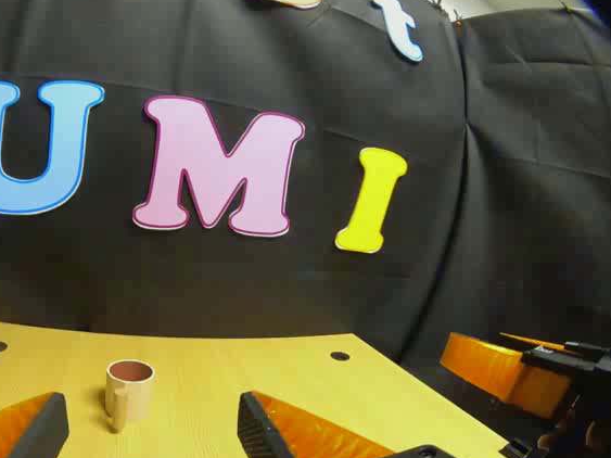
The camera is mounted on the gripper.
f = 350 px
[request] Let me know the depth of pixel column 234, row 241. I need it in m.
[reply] 0.745 m or so.
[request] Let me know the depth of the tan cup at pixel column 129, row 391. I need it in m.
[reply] 0.400 m or so.
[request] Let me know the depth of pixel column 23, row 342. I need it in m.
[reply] 0.514 m or so.
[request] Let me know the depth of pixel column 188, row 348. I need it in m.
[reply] 0.714 m or so.
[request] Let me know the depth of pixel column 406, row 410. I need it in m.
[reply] 0.616 m or so.
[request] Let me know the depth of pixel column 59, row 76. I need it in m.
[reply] 0.497 m or so.
